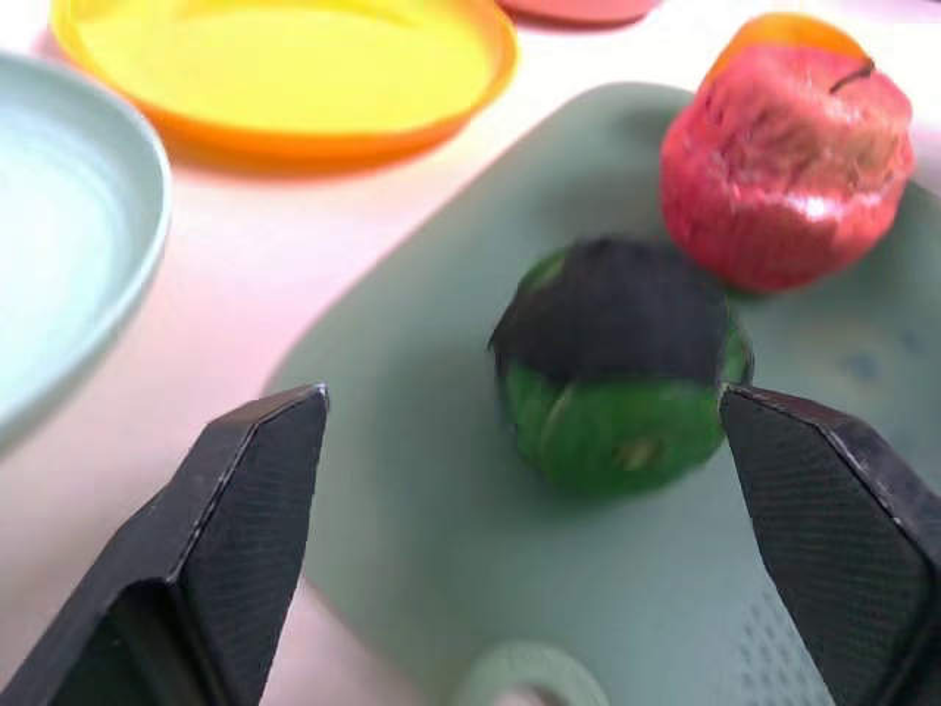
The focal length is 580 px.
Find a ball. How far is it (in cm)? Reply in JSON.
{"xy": [618, 369], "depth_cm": 12.0}
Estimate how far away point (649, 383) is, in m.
0.120
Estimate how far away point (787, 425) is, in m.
0.081
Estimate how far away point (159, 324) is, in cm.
16.9
